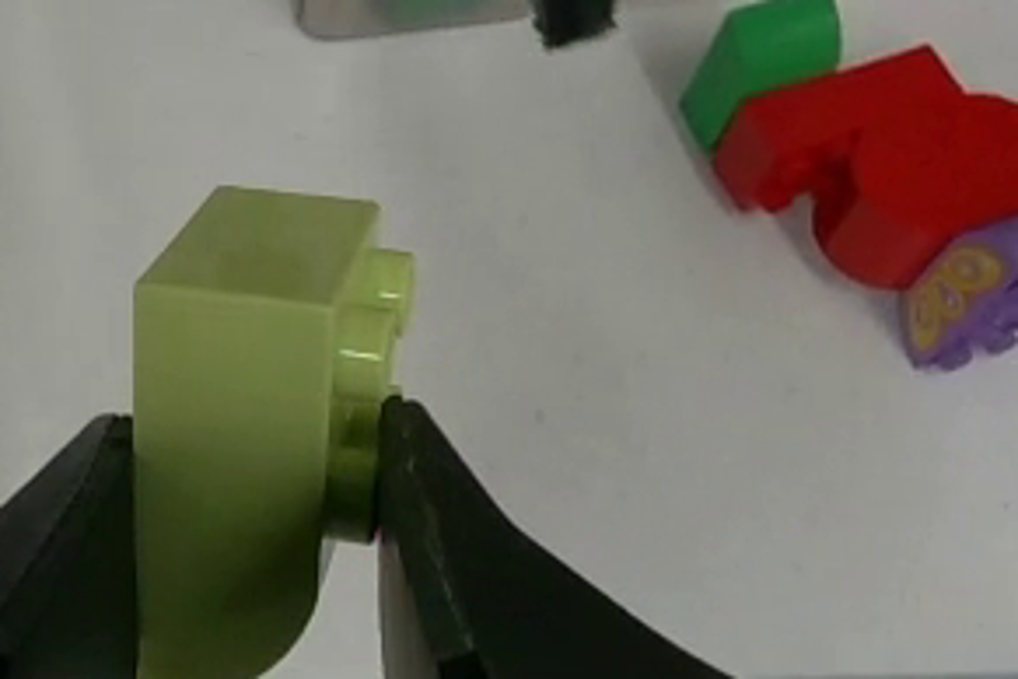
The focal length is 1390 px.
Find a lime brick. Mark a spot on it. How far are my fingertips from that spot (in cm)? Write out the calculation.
Where the fingertips would meet: at (262, 441), depth: about 14.9 cm
Lime brick: at (239, 376), depth: about 13.1 cm
Ahead = object depth - fingertip depth = 13.1 - 14.9 = -1.8 cm
Right of the fingertips: about -0.2 cm
Down from the fingertips: about -0.8 cm
Straight-line distance = sqrt(ahead^2 + right^2 + down^2) = sqrt((-1.8)^2 + (-0.2)^2 + (-0.8)^2) = 2.0 cm
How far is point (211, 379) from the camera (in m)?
0.132
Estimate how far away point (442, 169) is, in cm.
40.5
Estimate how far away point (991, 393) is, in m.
0.399
